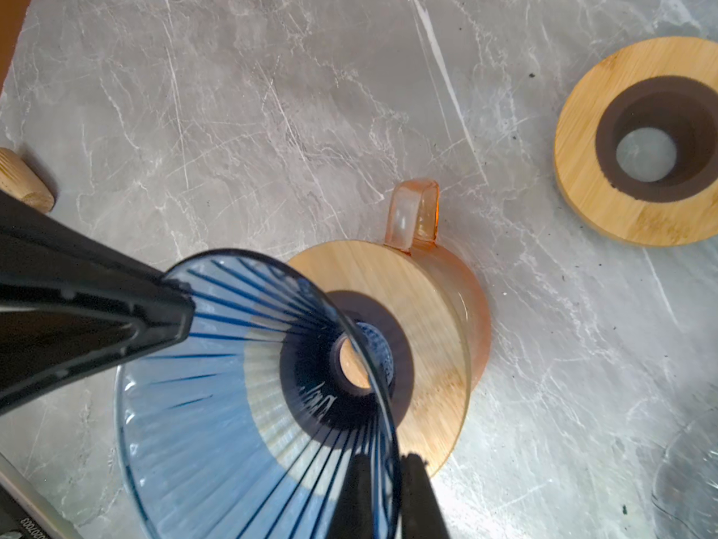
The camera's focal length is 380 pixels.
### camera to the dripper at (239, 443) distance pls
Give it in centimeters. Reply in plain English.
Looks like 14.5 centimeters.

### What's the depth of point (493, 415) in this frame? Give it in centimeters. Reply in plain English.
It's 22.9 centimeters away.

### At what distance from the camera does point (198, 413) appear? Give it in centimeters. Reply in plain English.
About 14.1 centimeters.

### How far is point (368, 227) from me, looking through this camera? Give it in centimeters. Reply in plain English.
Roughly 26.3 centimeters from the viewpoint.

### What depth would a depth sensor at the camera report for point (421, 53)? Give it in centimeters. Reply in plain English.
Looks like 25.1 centimeters.

### Where along the depth axis is point (188, 308), counting from the camera? Give it in centimeters. Reply in plain English.
It's about 11.9 centimeters away.

### If I'm looking through this camera, how far away is point (60, 494)? Give it in centimeters. Reply in plain English.
Roughly 36.9 centimeters from the viewpoint.

### How far off is point (188, 308) from the dripper at (239, 443)? Give it in centimeters. Reply in plain English.
The distance is about 5.5 centimeters.

